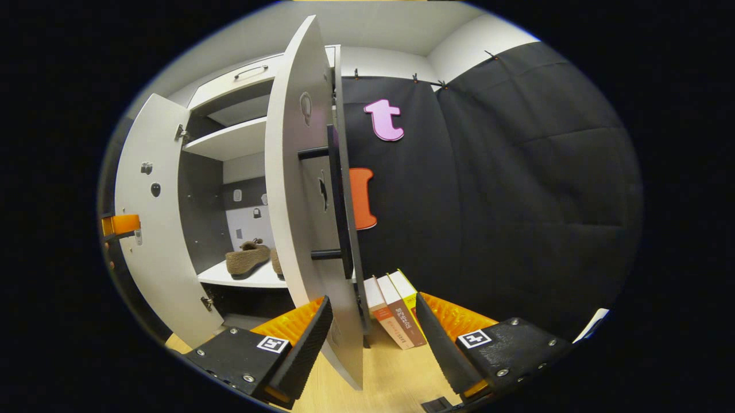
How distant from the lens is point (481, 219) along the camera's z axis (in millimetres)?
763

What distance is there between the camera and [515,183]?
0.591 meters

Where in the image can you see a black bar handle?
[340,206]

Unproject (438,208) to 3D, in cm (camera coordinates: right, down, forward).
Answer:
(34.3, -1.4, 84.5)

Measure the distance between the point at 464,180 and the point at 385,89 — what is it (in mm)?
752

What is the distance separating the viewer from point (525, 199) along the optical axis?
55.3 centimetres

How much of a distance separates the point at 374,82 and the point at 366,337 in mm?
1432

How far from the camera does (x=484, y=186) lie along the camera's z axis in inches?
29.22

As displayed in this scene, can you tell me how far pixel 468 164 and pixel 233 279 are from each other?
3.639ft

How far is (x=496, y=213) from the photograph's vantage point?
68.9 centimetres

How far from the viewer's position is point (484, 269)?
0.722 metres

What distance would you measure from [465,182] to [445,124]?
39.3 cm

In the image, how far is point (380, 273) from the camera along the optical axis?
81.3 cm

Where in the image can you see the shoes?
[247, 258]

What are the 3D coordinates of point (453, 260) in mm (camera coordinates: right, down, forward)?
(442, 294, 851)

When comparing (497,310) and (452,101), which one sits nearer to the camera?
(497,310)

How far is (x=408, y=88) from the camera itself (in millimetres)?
879

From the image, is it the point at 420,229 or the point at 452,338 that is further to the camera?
the point at 420,229

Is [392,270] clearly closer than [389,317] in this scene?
No
